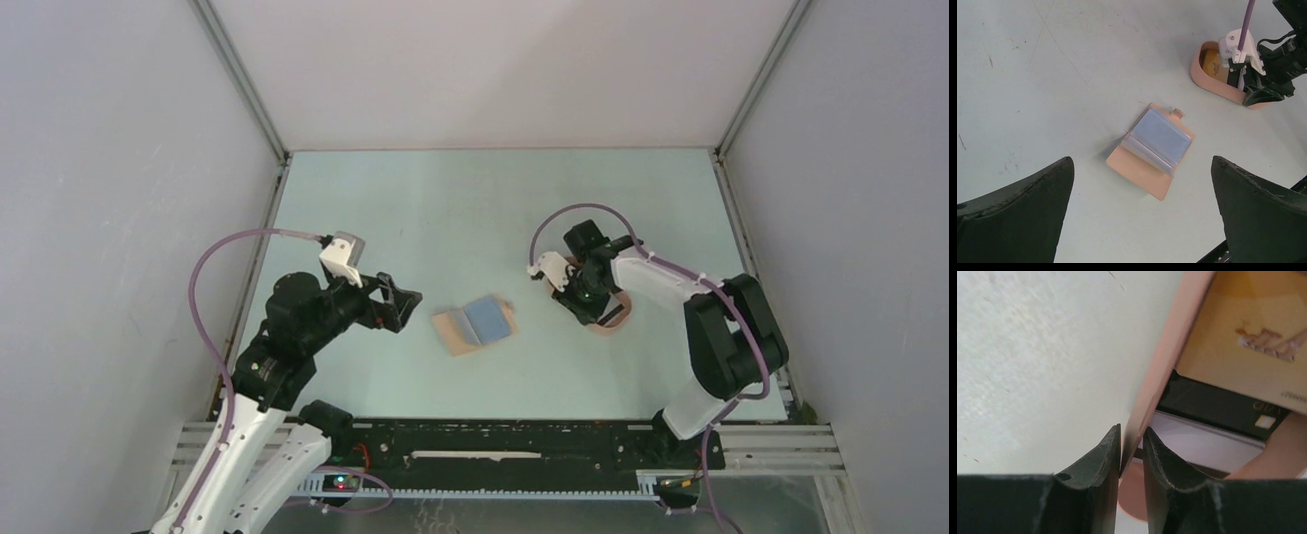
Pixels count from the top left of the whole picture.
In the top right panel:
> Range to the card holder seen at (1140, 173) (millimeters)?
About 360 mm.
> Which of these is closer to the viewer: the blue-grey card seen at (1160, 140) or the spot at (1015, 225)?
The spot at (1015, 225) is nearer.
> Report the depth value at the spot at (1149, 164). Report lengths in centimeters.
The spot at (1149, 164) sits about 36.5 cm away.
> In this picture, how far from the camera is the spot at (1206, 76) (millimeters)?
I'd estimate 459 mm.
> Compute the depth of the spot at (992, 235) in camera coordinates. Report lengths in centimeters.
The spot at (992, 235) sits about 7.2 cm away.
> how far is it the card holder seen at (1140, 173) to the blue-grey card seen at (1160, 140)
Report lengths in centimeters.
roughly 7.8 cm
